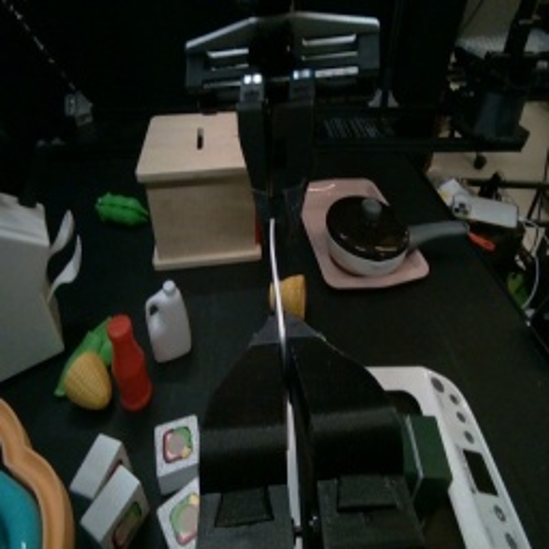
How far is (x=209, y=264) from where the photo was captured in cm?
39.2

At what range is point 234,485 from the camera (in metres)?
0.07

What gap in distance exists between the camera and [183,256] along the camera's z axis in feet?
1.28

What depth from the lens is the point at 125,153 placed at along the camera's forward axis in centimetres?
56.2

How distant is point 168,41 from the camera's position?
1.997 ft

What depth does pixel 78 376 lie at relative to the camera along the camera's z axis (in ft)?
0.89

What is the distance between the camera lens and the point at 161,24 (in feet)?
1.97

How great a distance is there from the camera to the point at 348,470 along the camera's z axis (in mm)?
71

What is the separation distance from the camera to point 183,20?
1.966ft
